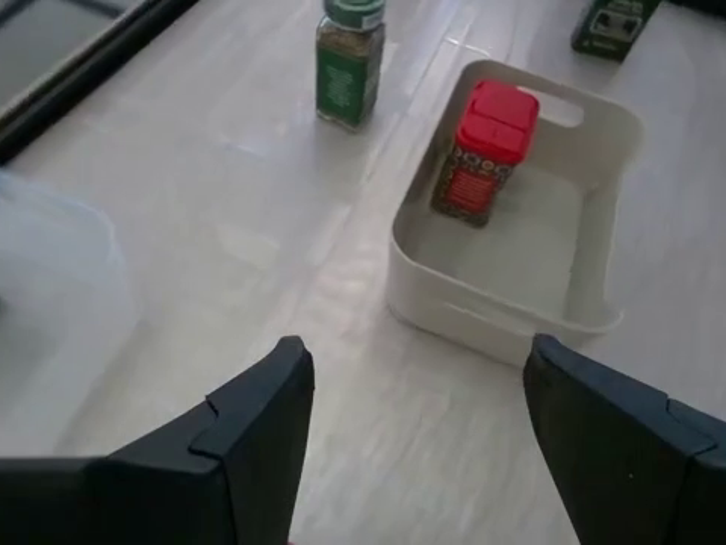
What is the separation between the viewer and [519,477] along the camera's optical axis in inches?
11.62

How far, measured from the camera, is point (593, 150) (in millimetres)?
387

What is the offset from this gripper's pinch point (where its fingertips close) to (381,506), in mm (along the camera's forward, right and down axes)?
(171, -1, 115)

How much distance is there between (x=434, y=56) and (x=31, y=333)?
421 mm

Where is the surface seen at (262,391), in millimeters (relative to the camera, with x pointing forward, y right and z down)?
(77, -16, 19)

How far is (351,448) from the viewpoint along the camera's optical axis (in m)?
0.295

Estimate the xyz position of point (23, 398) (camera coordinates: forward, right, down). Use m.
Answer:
(0.291, -0.202, 0.075)

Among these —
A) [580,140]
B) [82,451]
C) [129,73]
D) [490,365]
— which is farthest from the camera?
[129,73]

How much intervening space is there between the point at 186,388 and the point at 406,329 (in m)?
0.147

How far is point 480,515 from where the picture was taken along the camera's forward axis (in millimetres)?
282

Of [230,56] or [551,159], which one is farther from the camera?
[230,56]

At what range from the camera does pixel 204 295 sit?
1.106ft

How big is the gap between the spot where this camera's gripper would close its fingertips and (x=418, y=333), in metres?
0.231

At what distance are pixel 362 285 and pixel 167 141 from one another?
204 mm

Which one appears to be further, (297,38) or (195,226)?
(297,38)

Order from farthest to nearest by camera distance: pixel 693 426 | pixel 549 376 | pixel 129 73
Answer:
pixel 129 73, pixel 549 376, pixel 693 426

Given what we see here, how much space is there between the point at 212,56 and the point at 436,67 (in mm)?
214

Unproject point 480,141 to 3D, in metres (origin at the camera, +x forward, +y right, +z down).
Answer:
(0.317, 0.076, -0.085)

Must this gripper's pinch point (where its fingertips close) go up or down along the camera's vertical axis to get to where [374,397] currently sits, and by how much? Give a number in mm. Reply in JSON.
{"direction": "down", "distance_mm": 59}

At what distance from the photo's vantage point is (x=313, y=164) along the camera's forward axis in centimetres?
40.6

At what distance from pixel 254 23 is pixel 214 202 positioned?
0.226 m

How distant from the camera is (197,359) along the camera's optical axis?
314 mm

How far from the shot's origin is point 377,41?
1.217 ft

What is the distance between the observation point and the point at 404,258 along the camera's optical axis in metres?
0.271

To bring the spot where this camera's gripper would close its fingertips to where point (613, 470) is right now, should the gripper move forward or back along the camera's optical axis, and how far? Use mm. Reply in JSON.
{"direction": "back", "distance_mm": 38}

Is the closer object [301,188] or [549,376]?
[549,376]

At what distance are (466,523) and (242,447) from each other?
0.853ft
